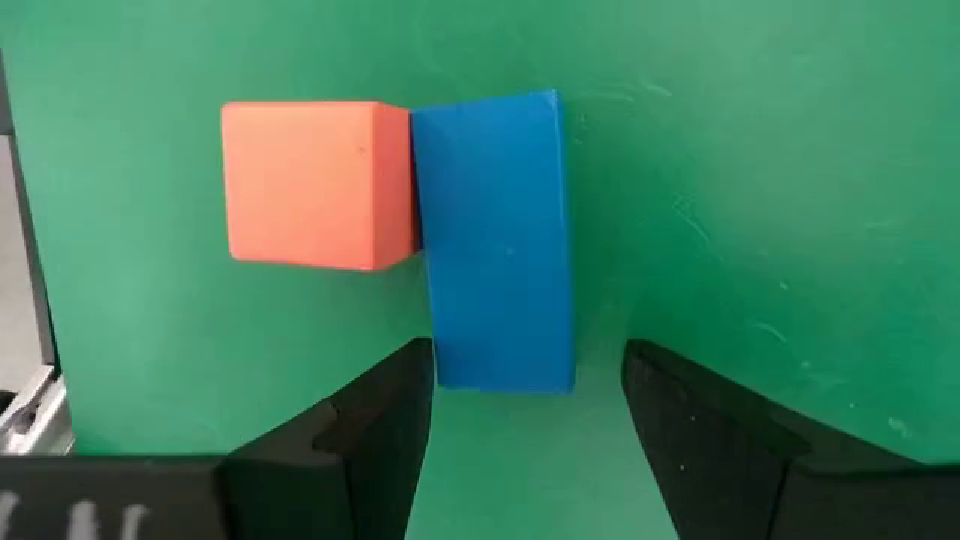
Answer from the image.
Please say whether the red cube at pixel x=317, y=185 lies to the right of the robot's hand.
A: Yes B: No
B
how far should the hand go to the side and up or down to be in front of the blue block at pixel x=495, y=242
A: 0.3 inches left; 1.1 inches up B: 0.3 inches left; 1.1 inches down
A
